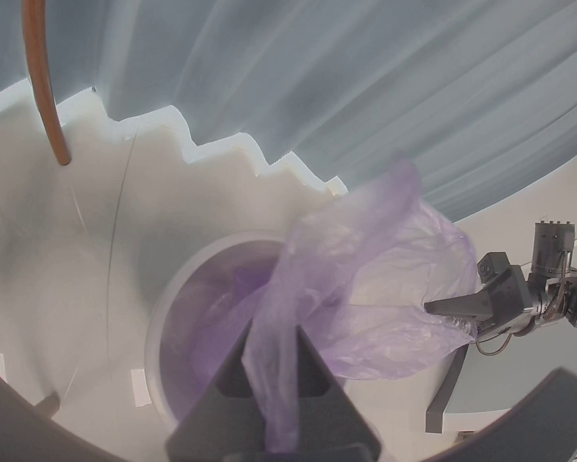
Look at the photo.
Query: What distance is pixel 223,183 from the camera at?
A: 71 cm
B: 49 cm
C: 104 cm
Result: B: 49 cm
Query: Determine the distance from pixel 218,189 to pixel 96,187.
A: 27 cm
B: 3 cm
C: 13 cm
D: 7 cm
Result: A: 27 cm
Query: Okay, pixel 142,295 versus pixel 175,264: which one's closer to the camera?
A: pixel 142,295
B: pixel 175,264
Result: A: pixel 142,295
